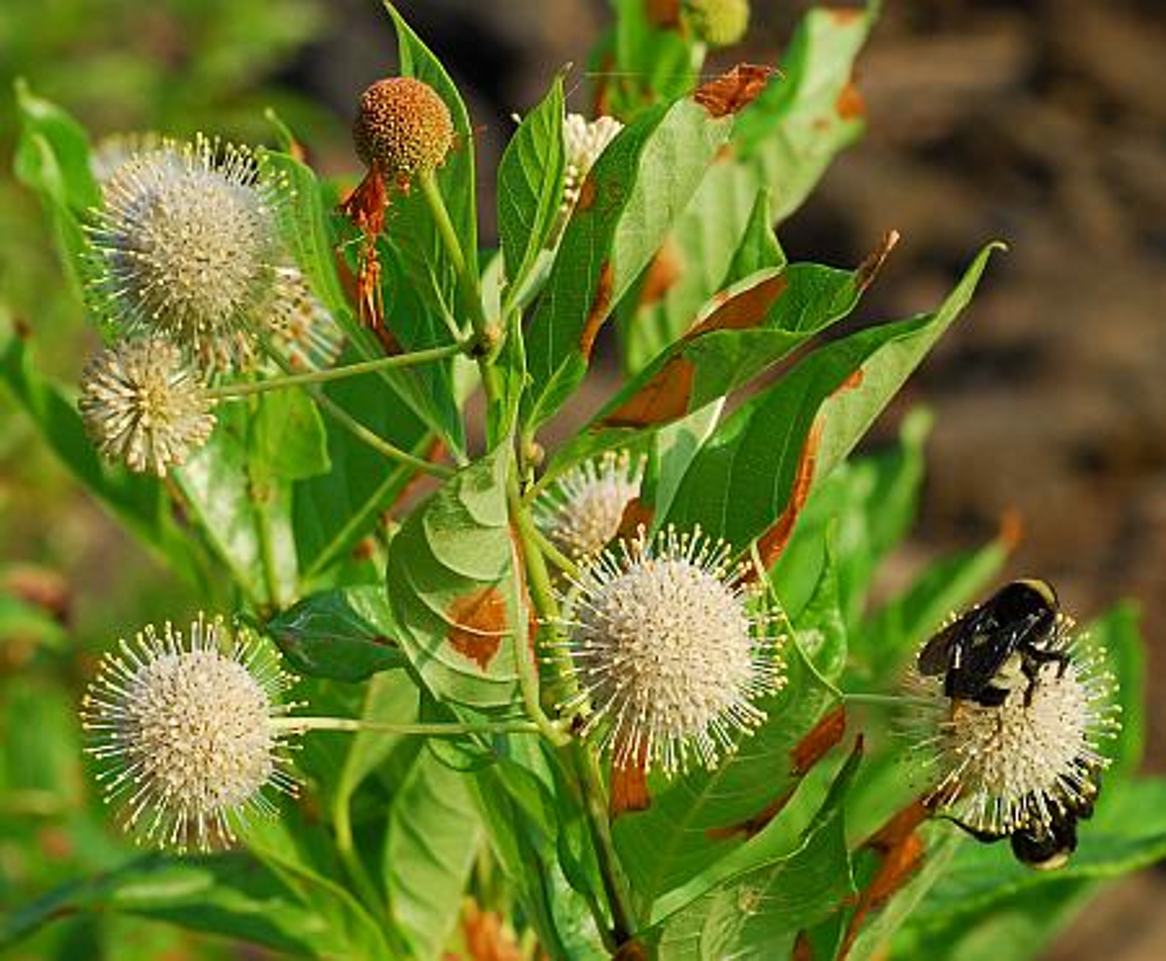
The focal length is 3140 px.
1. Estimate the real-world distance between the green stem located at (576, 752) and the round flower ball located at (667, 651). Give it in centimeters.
Roughly 2.5 centimeters.
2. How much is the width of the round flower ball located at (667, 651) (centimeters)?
Roughly 3.4 centimeters.
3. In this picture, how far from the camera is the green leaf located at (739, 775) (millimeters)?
Roughly 438 millimeters.
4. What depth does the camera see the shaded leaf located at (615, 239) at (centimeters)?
Roughly 43.6 centimeters.
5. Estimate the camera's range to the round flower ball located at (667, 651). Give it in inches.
Roughly 17.1 inches.
